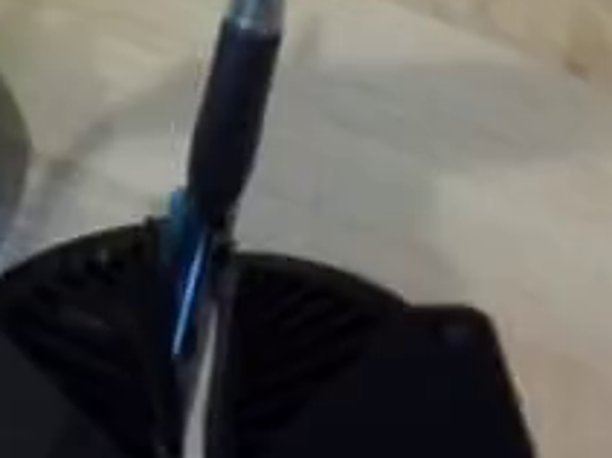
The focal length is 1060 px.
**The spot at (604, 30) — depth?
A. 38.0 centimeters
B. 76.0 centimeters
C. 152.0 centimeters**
A

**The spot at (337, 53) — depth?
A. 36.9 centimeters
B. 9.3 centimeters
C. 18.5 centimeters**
A

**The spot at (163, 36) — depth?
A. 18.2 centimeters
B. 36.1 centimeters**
B

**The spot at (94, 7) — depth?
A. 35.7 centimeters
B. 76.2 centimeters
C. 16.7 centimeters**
A

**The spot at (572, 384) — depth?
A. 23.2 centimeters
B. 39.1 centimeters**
B

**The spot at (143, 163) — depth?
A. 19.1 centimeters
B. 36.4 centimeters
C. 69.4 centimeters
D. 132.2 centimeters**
B

